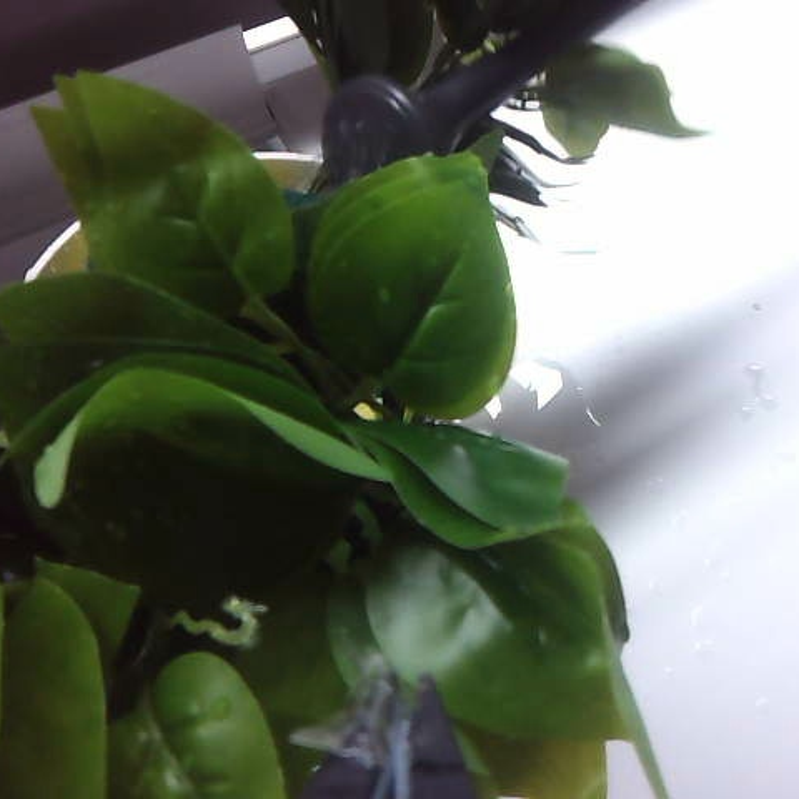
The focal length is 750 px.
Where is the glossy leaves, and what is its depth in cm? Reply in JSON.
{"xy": [415, 283], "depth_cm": 15.0}
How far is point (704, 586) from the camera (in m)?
0.352
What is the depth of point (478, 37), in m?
0.244
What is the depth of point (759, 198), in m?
0.469
